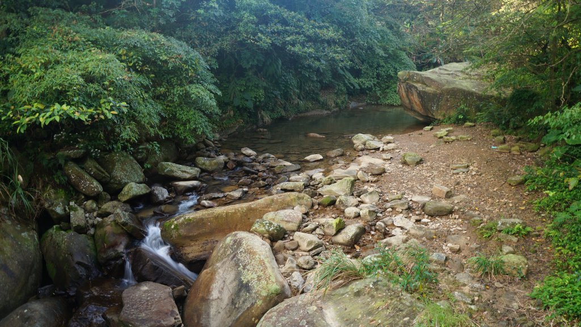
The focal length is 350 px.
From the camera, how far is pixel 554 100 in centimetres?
587

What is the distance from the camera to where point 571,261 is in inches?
127

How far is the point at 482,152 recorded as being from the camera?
691 cm

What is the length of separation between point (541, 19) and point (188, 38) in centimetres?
924

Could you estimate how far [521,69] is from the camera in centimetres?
639

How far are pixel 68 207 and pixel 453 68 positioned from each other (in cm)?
1125

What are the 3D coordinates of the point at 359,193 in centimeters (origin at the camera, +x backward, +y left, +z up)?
(-607, -120, -51)

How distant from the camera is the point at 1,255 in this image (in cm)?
416

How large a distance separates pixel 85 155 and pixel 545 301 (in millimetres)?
6679

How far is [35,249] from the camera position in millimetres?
4617

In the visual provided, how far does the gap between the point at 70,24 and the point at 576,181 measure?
9.86 metres

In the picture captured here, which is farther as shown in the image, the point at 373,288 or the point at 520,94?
the point at 520,94

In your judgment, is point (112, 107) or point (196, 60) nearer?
point (112, 107)

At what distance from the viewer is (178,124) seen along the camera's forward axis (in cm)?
821

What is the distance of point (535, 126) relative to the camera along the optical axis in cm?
680

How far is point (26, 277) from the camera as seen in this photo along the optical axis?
4332 mm

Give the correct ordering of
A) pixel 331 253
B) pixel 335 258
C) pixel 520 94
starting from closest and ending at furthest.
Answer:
pixel 335 258
pixel 331 253
pixel 520 94

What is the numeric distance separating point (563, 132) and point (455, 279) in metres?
2.74

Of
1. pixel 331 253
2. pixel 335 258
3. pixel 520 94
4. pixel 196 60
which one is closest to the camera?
pixel 335 258

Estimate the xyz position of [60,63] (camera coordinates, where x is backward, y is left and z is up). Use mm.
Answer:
(-5906, 3905, 1685)

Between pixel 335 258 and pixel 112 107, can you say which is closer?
pixel 335 258

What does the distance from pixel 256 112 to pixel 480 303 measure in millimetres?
11294

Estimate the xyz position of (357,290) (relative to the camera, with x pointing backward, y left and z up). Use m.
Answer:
(-3.25, -0.62, -1.19)
